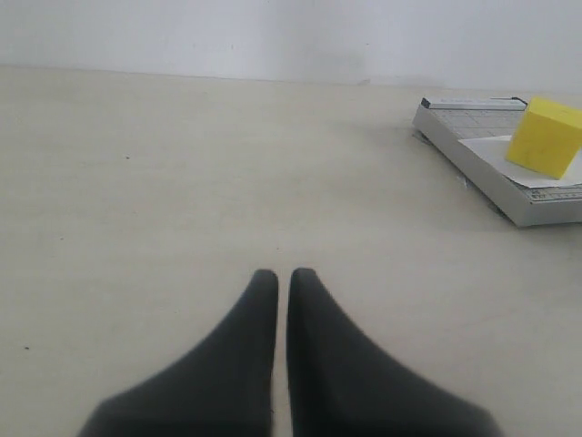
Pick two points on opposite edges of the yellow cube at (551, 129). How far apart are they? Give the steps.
True span ~ 7.8 cm
Edges: (535, 170), (561, 105)
Span in the image = sqrt((561 - 535)**2 + (170 - 105)**2) = 70 px
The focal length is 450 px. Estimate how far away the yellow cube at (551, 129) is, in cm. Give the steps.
Depth = focal length * true span / span in the image = 450 * 7.8 / 70 = 50.1 cm
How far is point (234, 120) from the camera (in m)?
0.563
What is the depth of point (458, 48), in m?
0.749
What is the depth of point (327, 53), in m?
0.685
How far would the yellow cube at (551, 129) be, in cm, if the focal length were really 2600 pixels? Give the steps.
Depth = focal length * true span / span in the image = 2600 * 7.8 / 70 = 289.7 cm
